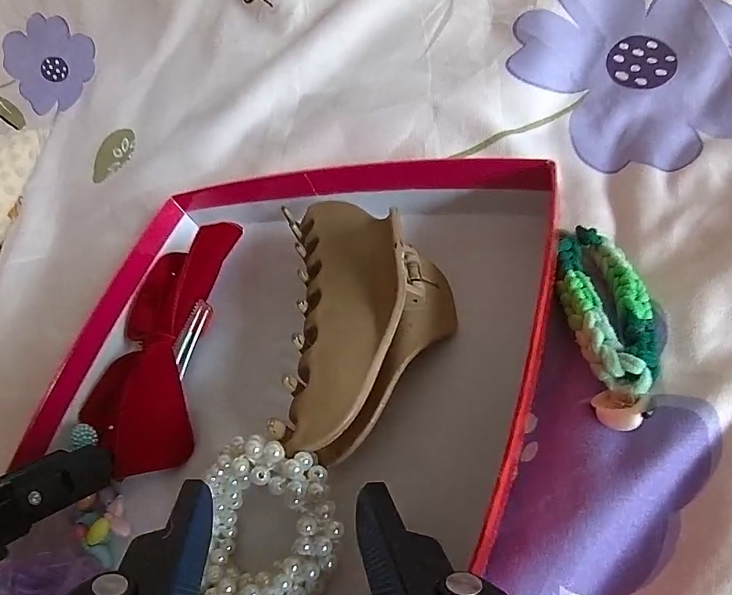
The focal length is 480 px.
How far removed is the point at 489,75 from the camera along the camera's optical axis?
9.33 inches

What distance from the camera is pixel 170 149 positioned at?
0.319 meters

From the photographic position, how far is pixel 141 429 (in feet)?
0.562

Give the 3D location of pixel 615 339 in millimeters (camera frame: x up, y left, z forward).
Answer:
(-10, -78, 136)

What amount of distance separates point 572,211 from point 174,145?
265mm

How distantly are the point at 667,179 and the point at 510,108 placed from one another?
8.5 cm

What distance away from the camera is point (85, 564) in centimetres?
14.3

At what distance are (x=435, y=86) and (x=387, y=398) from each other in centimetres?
18.0

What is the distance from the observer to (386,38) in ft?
0.901

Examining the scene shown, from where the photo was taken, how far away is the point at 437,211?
20.5cm

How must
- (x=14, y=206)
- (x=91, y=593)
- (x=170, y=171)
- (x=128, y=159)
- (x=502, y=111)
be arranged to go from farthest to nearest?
(x=14, y=206) > (x=128, y=159) > (x=170, y=171) > (x=502, y=111) > (x=91, y=593)

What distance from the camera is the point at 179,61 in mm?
359

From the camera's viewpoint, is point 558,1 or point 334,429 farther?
point 558,1

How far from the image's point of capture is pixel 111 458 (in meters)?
0.165

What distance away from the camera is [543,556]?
117 millimetres

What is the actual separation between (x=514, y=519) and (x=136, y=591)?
0.346 feet

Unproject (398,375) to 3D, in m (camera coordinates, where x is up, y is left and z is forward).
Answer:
(-0.024, -0.010, 0.150)

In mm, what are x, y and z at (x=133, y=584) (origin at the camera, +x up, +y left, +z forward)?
(-49, 39, 65)

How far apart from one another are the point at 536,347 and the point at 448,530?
0.055m

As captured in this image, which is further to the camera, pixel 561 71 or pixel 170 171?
pixel 170 171

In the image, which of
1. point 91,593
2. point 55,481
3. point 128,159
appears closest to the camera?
point 91,593

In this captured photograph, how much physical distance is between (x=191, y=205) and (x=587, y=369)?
0.221 meters

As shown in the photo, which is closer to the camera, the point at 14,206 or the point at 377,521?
the point at 377,521
